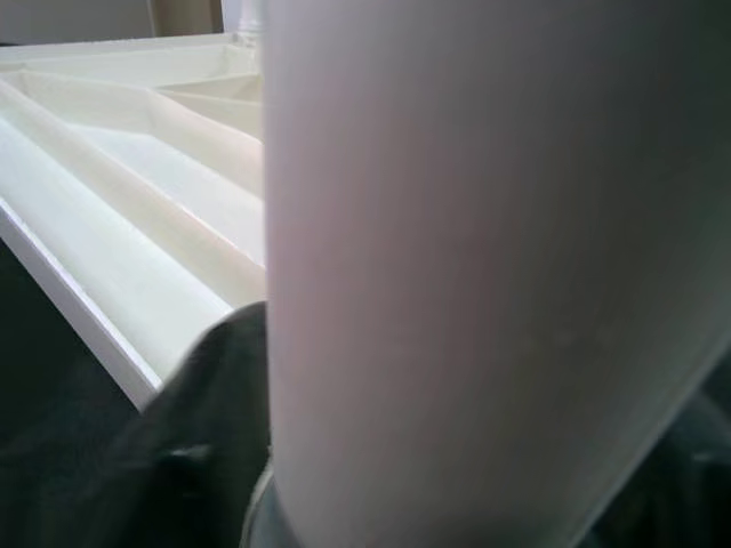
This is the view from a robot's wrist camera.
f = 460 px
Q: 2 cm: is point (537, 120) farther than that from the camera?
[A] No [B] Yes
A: [B] Yes
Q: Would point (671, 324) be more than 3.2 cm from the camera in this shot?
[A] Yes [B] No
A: [A] Yes
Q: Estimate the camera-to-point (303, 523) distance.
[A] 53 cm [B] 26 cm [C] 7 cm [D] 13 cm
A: [C] 7 cm
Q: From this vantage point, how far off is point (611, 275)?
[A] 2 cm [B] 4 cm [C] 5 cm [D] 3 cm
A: [C] 5 cm
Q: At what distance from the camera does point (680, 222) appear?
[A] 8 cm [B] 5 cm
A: [B] 5 cm
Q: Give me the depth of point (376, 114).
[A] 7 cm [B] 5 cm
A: [B] 5 cm
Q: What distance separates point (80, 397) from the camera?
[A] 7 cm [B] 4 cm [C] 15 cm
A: [C] 15 cm
